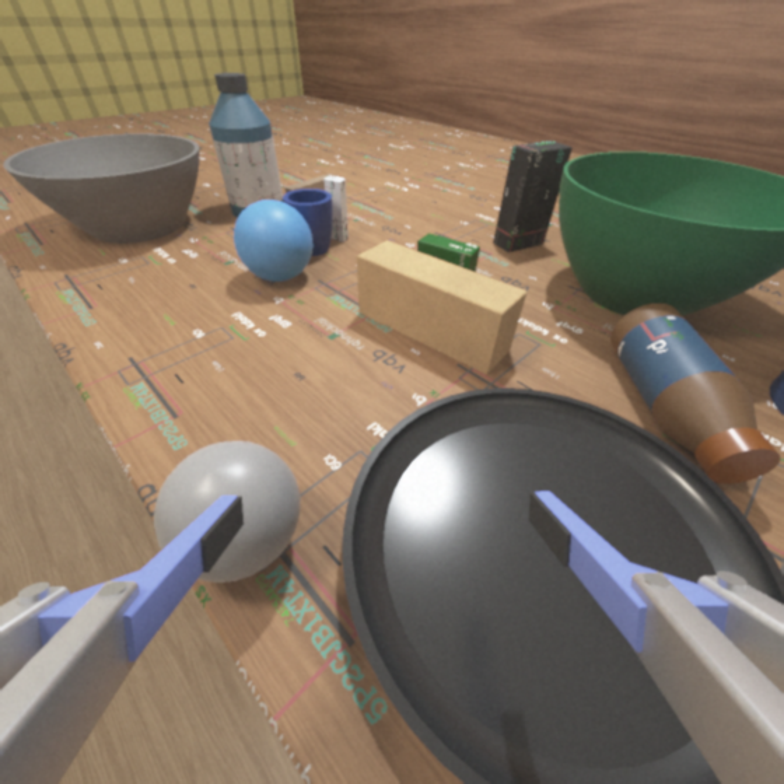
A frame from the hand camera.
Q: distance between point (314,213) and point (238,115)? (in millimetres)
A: 149
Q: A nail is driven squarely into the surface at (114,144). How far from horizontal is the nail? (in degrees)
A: 17
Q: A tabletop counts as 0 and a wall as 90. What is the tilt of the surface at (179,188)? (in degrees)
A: 64
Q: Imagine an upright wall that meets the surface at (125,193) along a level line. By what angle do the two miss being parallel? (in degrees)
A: 23
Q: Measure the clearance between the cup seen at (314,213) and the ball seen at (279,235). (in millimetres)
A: 8
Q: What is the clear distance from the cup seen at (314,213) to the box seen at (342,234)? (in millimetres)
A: 7
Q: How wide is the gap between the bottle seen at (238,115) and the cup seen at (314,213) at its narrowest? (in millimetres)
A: 83
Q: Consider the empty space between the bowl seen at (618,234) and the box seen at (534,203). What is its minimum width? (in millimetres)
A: 25
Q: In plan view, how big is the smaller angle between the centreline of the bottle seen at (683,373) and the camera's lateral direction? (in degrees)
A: 88
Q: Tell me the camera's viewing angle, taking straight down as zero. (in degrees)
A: 46
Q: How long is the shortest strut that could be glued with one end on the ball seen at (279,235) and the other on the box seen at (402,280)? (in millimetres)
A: 64
